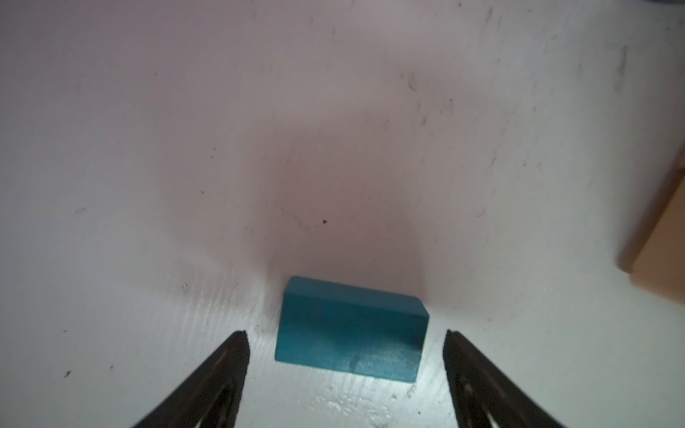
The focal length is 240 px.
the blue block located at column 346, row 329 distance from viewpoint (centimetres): 9.6
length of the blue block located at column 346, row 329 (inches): 2.3
